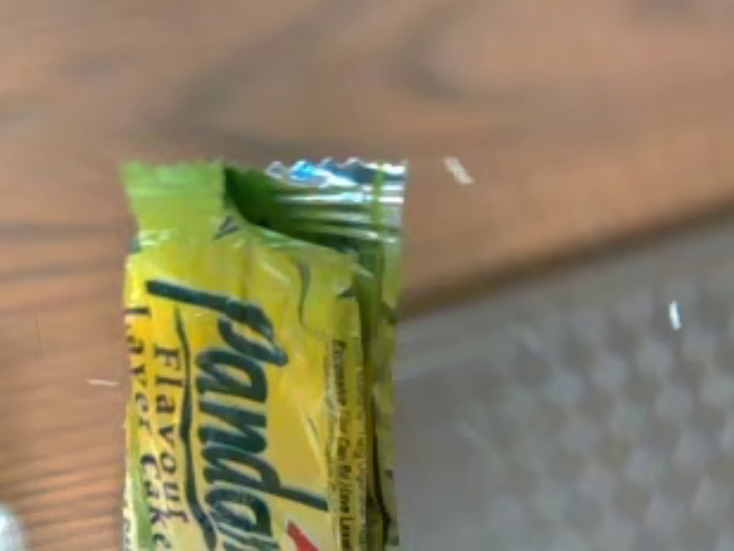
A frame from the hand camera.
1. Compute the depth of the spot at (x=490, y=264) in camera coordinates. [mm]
That's 289 millimeters.
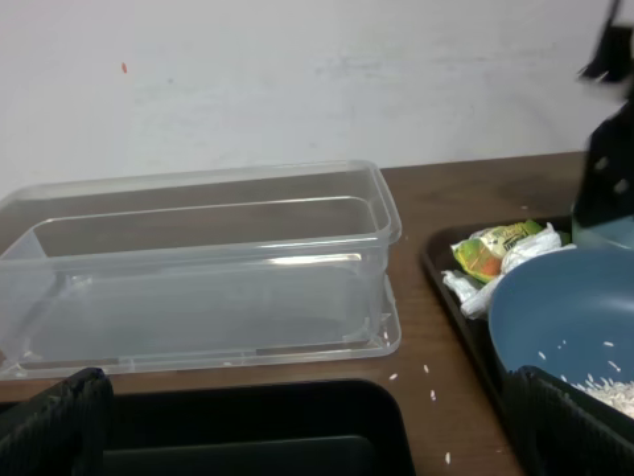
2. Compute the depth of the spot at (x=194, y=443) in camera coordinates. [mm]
That's 264 millimeters.
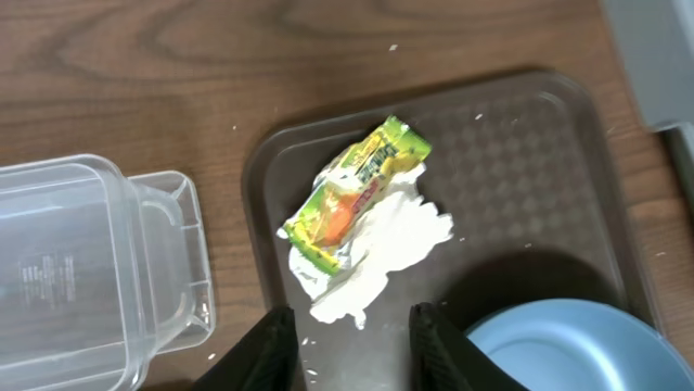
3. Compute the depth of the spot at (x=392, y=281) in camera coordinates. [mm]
That's 289 millimeters.
